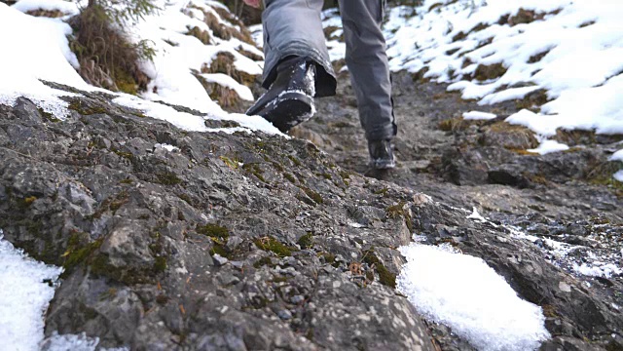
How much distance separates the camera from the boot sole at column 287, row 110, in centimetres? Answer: Maybe 132.6 cm.
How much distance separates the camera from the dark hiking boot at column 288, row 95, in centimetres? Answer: Maybe 128.2 cm.
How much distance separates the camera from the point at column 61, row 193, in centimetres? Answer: Maybe 77.5 cm.
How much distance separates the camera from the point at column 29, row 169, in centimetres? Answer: Maybe 79.2 cm.
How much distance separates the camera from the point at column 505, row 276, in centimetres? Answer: Maybe 87.1 cm.
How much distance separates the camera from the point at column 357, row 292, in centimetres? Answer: Maybe 73.2 cm.
